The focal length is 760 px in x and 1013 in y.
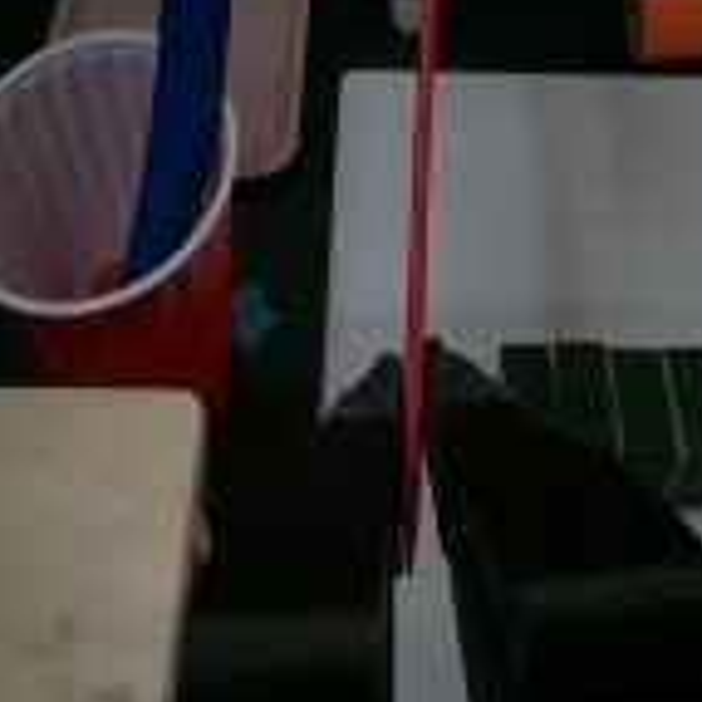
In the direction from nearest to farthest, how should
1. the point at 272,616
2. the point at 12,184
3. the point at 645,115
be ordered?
the point at 272,616, the point at 12,184, the point at 645,115

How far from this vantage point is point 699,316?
33.8cm

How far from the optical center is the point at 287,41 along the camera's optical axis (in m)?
0.447

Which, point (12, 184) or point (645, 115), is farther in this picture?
point (645, 115)

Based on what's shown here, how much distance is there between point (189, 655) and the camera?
2.91 inches

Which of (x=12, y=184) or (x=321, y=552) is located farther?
(x=12, y=184)

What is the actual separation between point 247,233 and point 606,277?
0.177 meters

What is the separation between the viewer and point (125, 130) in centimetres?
30.5

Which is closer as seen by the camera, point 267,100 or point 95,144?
point 95,144

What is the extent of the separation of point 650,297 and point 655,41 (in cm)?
13.7

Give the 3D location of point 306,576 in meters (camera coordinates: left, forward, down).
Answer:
(0.004, 0.079, 0.017)

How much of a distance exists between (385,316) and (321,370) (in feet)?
0.120

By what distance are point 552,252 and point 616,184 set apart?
0.169ft

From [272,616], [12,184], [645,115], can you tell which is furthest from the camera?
[645,115]

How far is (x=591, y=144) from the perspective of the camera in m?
0.394

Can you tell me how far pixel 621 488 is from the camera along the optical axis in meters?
0.086

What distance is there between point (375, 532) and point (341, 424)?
0.076 feet

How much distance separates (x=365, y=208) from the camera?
0.388 m

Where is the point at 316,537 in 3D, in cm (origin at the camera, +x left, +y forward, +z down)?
(0.4, 8.4, 1.5)

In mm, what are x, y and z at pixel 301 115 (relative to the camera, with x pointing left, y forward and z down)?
(28, 423, -100)

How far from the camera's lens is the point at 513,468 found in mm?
92

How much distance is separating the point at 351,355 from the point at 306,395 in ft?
0.083

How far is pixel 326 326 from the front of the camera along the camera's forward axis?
1.174ft
